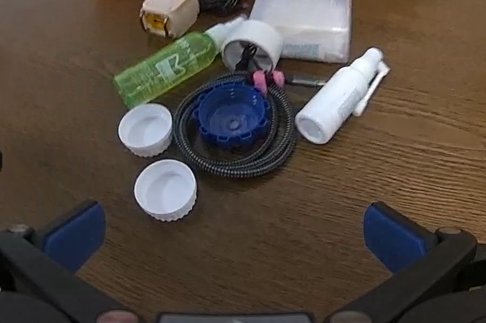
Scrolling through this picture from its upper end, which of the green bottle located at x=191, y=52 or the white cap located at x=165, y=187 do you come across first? the green bottle
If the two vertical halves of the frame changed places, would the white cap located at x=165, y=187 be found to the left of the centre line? no
